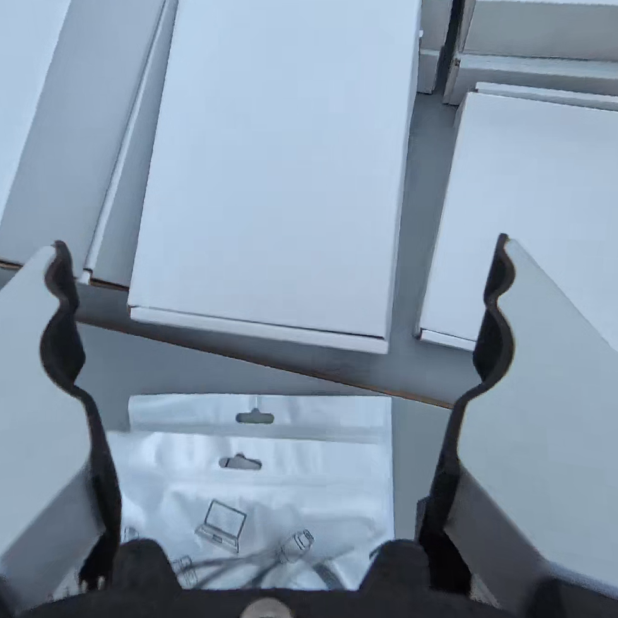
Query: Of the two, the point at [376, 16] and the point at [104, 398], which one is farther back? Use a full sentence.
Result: When the point at [376, 16] and the point at [104, 398] are compared by camera distance, the farther is the point at [104, 398].
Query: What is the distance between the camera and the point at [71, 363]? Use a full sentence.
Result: The z-distance from the camera to the point at [71, 363] is 0.100 m.
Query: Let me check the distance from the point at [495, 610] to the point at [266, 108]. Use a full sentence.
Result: The 3D distance between the point at [495, 610] and the point at [266, 108] comes to 0.192 m.
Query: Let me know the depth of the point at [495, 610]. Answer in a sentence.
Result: The distance between the camera and the point at [495, 610] comes out to 0.055 m.
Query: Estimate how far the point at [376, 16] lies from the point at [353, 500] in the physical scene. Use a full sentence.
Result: The Euclidean distance from the point at [353, 500] to the point at [376, 16] measures 0.236 m.
